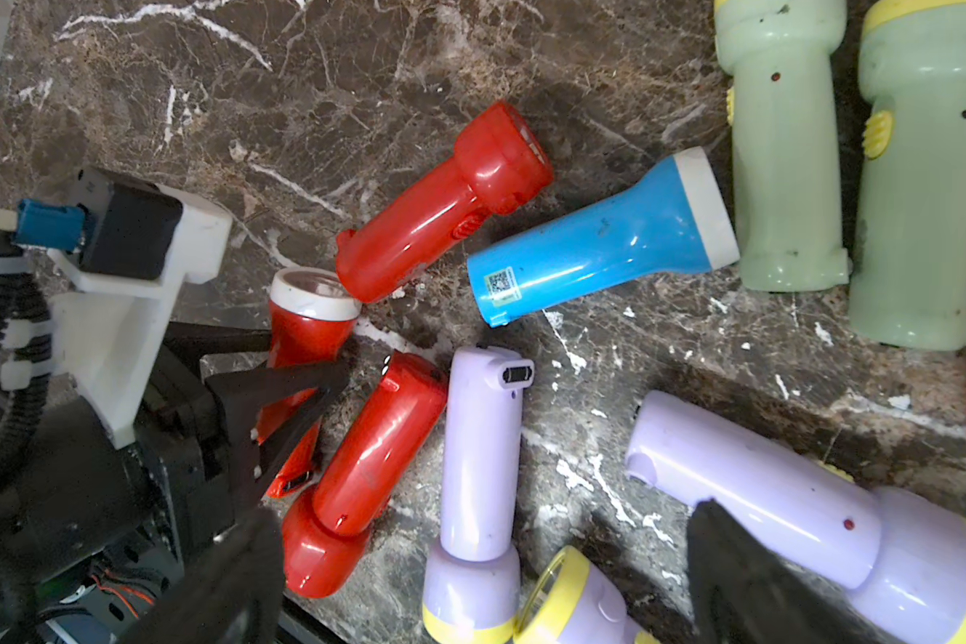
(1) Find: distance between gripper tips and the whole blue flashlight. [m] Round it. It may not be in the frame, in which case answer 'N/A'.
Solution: 0.14 metres.
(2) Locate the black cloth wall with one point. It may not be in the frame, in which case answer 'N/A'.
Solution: N/A
